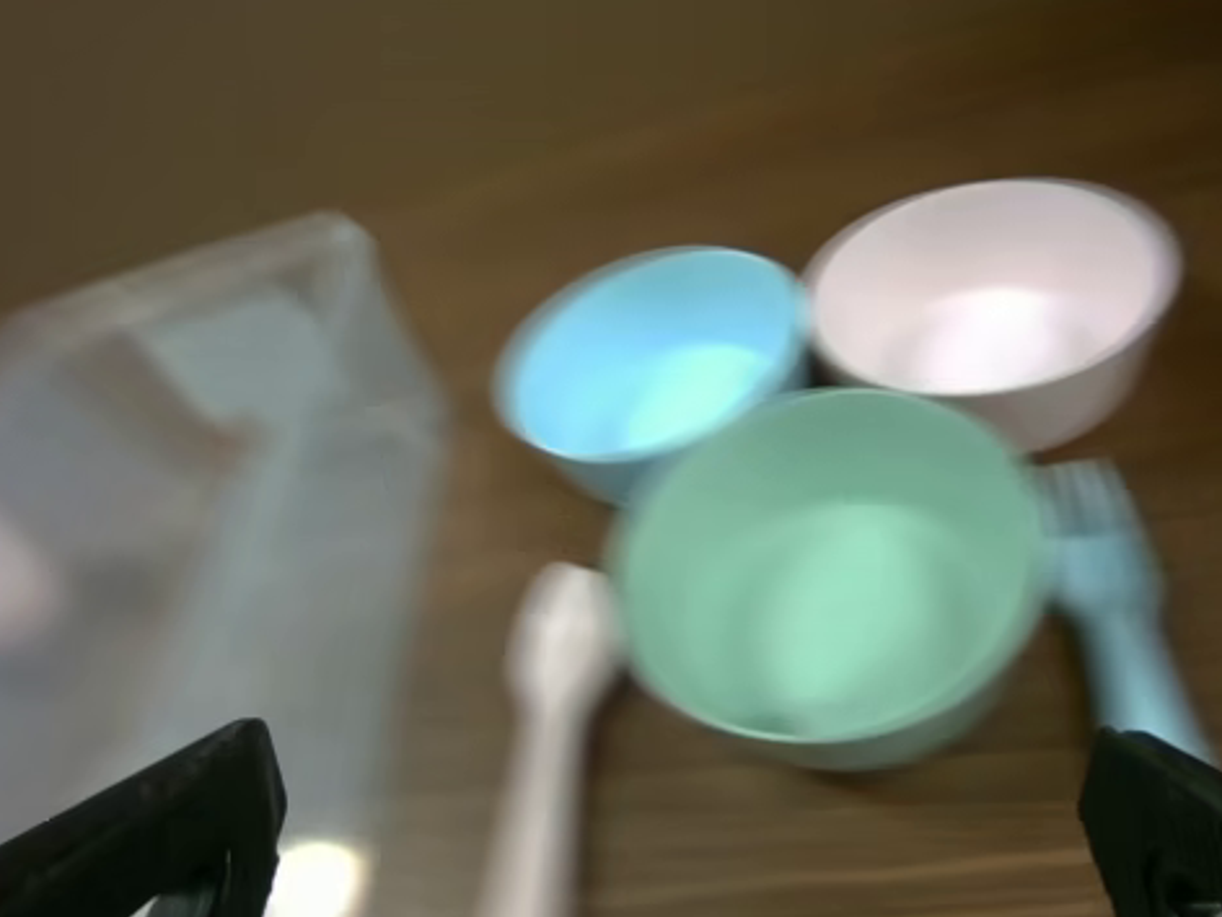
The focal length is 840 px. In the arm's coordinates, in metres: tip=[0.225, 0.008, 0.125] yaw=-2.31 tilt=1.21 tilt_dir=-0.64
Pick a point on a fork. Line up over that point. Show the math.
Fork: pixel (1106, 558)
Going straight down, the gripper lands: below the image
Gap right in the image ≈ 0.086 m
Gap up in the image ≈ 0.110 m
Image right, in the arm's axes = (cos(yaw), sin(yaw)) = (cos(-2.31), sin(-2.31)) = (-0.674, -0.739)
Image up, in the arm's axes = (-sin(yaw), cos(yaw)) = (0.739, -0.674)
Move = gap right * image right + gap up * image up = 0.086 * (-0.674, -0.739) + 0.110 * (0.739, -0.674) = (0.023, -0.138) m
New position = tip + move = (0.225, 0.008) + (0.023, -0.138) = (0.248, -0.130) m
Distance to move = sqrt(0.023^2 + (-0.138)^2) = 0.140 m
Lined up before the move (within 0.02 m)? 0.140 >= 0.02, so no
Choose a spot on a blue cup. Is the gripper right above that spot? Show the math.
Blue cup: pixel (656, 350)
Going straight down, the gripper lands: below the image
Gap right in the image ≈ -0.062 m
Gap up in the image ≈ 0.258 m
Image right, in the arm's axes = (cos(yaw), sin(yaw)) = (cos(-2.31), sin(-2.31)) = (-0.674, -0.739)
Image up, in the arm's axes = (-sin(yaw), cos(yaw)) = (0.739, -0.674)
Move = gap right * image right + gap up * image up = -0.062 * (-0.674, -0.739) + 0.258 * (0.739, -0.674) = (0.232, -0.128) m
New position = tip + move = (0.225, 0.008) + (0.232, -0.128) = (0.457, -0.120) m
Distance to move = sqrt(0.232^2 + (-0.128)^2) = 0.265 m
Lined up (within 0.02 m)? 0.265 >= 0.02, so no
